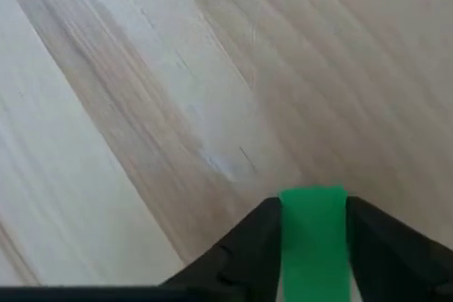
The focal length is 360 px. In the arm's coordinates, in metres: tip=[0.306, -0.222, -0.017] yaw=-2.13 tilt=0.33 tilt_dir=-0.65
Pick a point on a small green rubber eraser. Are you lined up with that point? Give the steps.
Small green rubber eraser: at (313, 263)
Going straight down, the gripper lands at: (309, 207)
Gap right in the picture ≈ -0.001 m
Gap up in the picture ≈ -0.010 m
Picture right, in the arm's axes = (cos(yaw), sin(yaw)) = (cos(-2.13), sin(-2.13)) = (-0.531, -0.848)
Picture up, in the arm's axes = (-sin(yaw), cos(yaw)) = (0.848, -0.531)
Move = gap right × picture right + gap up × picture up = -0.001 × (-0.531, -0.848) + (-0.010) × (0.848, -0.531) = (-0.008, 0.006) m
New position = tip + move = (0.306, -0.222) + (-0.008, 0.006) = (0.298, -0.216) m
Distance to move = √((-0.008)² + 0.006²) = 0.010 m
Lined up (within 0.02 m)? 0.010 < 0.02, so yes
